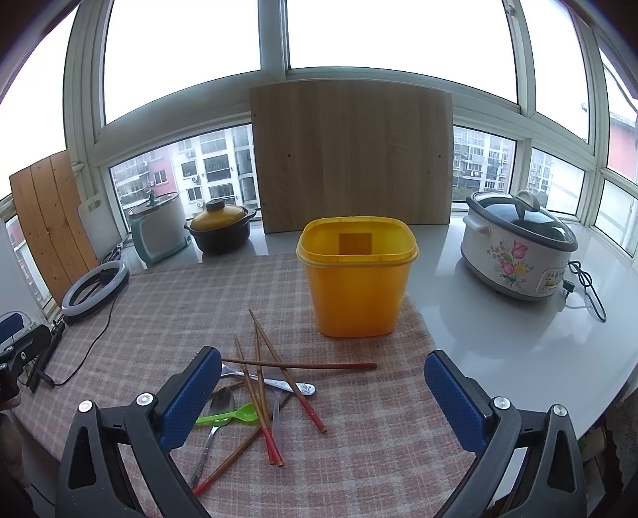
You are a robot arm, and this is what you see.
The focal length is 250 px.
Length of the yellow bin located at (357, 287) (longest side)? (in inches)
Maybe 6.8 inches.
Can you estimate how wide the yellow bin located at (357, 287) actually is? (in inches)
Probably around 4.7 inches.
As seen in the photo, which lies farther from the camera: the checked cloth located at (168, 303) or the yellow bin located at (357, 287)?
The checked cloth is deeper.
